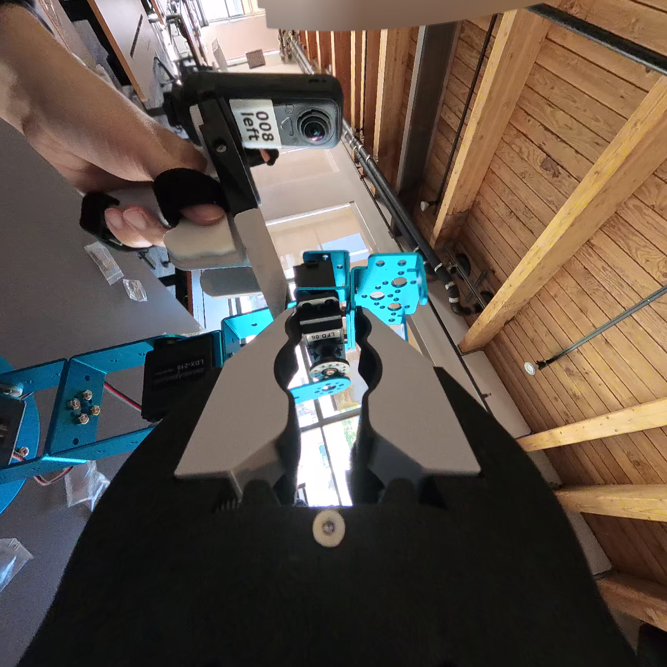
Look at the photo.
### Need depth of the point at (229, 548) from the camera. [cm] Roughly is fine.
Around 5 cm.

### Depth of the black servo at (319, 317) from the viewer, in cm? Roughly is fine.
Roughly 12 cm from the viewpoint.

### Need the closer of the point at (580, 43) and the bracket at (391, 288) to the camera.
Going with the bracket at (391, 288).

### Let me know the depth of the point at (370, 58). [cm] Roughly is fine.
Looks like 402 cm.

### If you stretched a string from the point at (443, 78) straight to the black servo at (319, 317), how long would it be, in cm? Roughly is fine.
Around 404 cm, point to point.

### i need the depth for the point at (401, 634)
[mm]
It's about 39 mm away.

